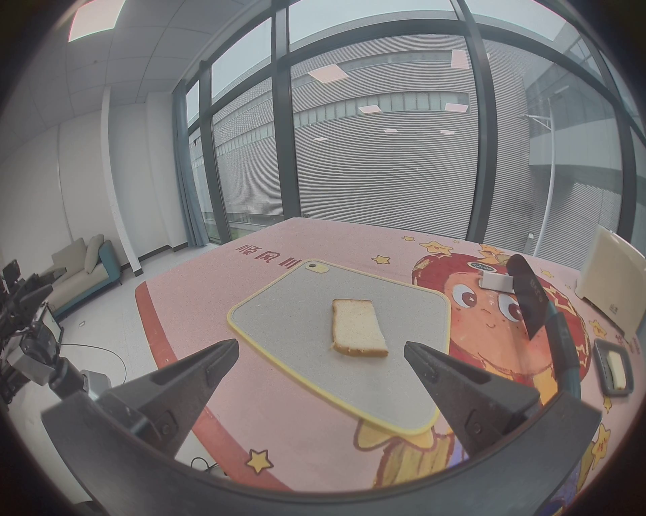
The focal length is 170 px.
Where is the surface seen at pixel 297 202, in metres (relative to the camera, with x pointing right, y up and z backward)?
(-0.228, 0.519, -1.581)

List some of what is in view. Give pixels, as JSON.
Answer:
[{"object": "small dark tray", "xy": [602, 357]}, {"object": "cream toaster", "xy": [616, 279]}, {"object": "black-bladed knife", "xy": [539, 306]}]

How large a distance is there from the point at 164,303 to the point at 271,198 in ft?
5.50

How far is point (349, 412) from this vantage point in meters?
0.11

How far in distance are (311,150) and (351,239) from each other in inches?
48.83

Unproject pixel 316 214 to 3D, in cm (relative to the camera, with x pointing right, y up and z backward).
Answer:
(-5.9, 40.5, -157.2)

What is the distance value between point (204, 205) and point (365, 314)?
10.869 feet

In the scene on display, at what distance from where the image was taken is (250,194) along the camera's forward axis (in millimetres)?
1889

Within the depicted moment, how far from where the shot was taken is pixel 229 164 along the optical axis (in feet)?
6.20

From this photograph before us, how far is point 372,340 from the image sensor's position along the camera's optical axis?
16.7 centimetres

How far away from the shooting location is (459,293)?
23.1 centimetres

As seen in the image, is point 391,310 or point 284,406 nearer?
point 284,406

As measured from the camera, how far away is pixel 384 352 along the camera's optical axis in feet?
0.51

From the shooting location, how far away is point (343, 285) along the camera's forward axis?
27.2 centimetres

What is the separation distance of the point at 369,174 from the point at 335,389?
52.17 inches

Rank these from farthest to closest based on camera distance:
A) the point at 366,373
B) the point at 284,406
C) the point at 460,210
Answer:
the point at 460,210 > the point at 366,373 > the point at 284,406

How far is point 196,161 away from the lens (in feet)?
7.37
